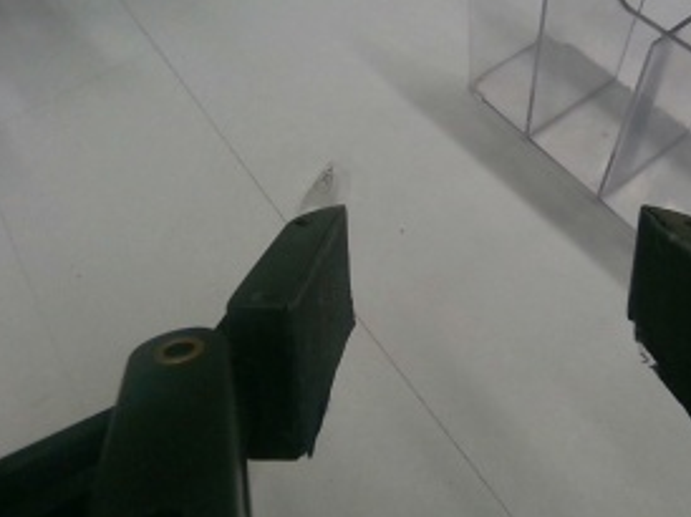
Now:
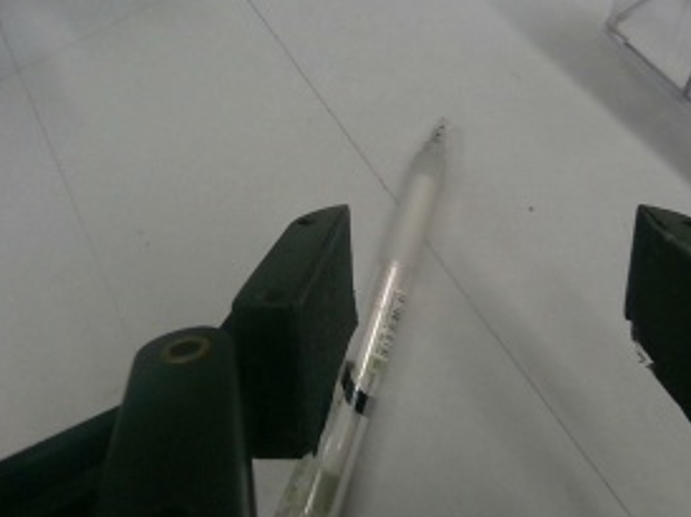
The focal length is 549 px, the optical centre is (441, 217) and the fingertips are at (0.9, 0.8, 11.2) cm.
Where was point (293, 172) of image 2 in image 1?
[208, 212]
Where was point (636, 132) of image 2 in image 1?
[489, 167]
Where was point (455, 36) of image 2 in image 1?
[346, 98]
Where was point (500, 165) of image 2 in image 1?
[378, 197]
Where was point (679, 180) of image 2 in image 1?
[522, 203]
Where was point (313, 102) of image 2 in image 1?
[228, 154]
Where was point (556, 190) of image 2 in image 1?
[424, 215]
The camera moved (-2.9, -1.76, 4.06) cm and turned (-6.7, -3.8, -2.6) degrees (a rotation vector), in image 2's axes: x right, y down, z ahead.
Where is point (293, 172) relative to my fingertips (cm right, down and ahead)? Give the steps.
Match in image 1: (208, 212)
Lens distortion: small
Corrected for the turn = (208, 212) rotated by (6.7, 3.8, 2.6) degrees = (250, 139)
Shift in x = 250 - 293 = -43 px
Pixels from centre = 250 - 441 = -191 px
Depth = (focal length * move right - pixels from centre * move ahead) / shift = (549 * (-2.9) - (-191) * 4.06) / (-43) = (-1592.1 - (-775.46)) / (-43) = -816.64 / (-43) = 19.0 cm
Right of the camera = (x - centre x) * depth / focal length = (293 - 441) * 19.0 / 549 = -5.1 cm
Down from the camera = (y - centre y) * depth / focal length = (172 - 217) * 19.0 / 549 = -1.6 cm
Offset = (right, down, depth) - fingertips = (-5.1, -1.6, 19.0) - (0.9, 0.8, 11.2) = (-6.0, -2.4, 7.8) cm
Between the fingers? no
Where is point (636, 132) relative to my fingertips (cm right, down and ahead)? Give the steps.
Match in image 1: (489, 167)
Lens distortion: small
Corrected for the turn = (489, 167) rotated by (6.7, 3.8, 2.6) degrees = (531, 104)
Shift in x = 531 - 636 = -105 px
Pixels from centre = 531 - 441 = 90 px
Depth = (focal length * move right - pixels from centre * move ahead) / shift = (549 * (-2.9) - 90 * 4.06) / (-105) = (-1592.1 - 365.4) / (-105) = -1957.5 / (-105) = 18.6 cm
Right of the camera = (x - centre x) * depth / focal length = (636 - 441) * 18.6 / 549 = 6.6 cm
Down from the camera = (y - centre y) * depth / focal length = (132 - 217) * 18.6 / 549 = -2.9 cm
Offset = (right, down, depth) - fingertips = (6.6, -2.9, 18.6) - (0.9, 0.8, 11.2) = (5.7, -3.7, 7.4) cm
Between the fingers? no
